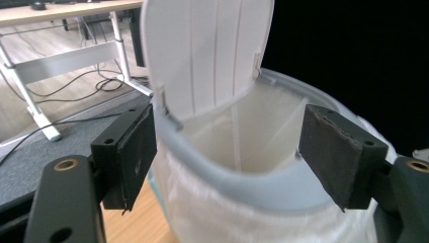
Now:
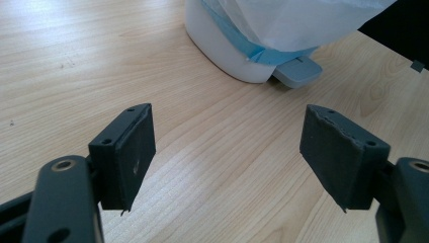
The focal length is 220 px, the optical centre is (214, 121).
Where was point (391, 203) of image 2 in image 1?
on the gripper
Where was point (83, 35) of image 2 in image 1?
out of view
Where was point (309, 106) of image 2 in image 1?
on the gripper
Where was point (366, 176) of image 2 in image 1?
on the gripper
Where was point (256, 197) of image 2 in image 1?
out of view
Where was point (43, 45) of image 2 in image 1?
out of view
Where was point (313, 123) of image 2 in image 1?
on the gripper
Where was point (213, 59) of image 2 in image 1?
out of view
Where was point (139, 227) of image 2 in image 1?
out of view
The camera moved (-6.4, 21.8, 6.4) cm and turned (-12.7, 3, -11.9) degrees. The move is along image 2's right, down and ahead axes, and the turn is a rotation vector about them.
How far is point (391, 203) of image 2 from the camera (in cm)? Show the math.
Same point in image 1: it moves with the camera, so can't triangulate
Depth ≈ 6.6 cm
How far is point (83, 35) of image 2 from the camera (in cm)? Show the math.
Same point in image 1: out of view, so can't triangulate
Depth ≈ 27.2 cm
